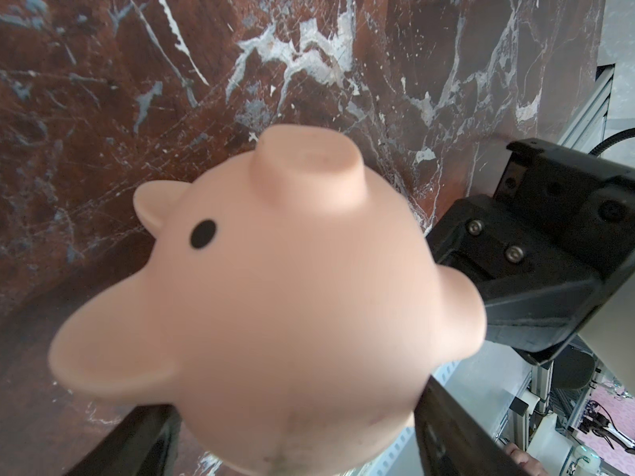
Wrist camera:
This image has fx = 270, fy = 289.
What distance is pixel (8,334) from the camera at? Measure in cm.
9.5
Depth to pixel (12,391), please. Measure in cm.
9.9
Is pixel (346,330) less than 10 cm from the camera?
yes
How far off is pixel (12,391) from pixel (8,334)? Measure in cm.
2.4
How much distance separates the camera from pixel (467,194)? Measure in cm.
28.7
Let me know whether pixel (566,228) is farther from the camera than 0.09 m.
yes
